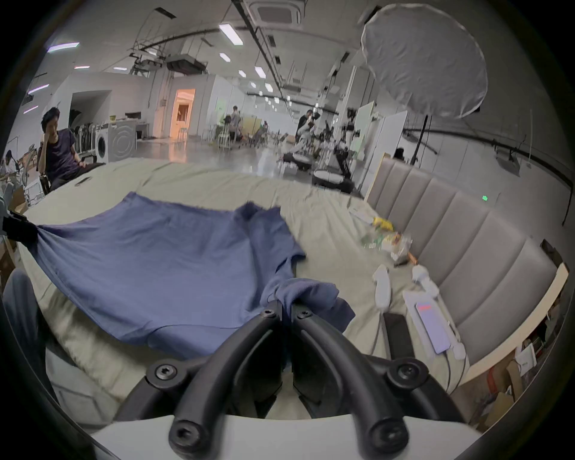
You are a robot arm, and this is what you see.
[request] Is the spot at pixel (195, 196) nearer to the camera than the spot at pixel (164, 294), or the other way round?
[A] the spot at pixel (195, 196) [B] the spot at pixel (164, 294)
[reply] B
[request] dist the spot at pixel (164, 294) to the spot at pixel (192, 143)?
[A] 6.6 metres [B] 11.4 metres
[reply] A
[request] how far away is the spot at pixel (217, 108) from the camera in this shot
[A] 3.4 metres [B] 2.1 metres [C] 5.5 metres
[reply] C
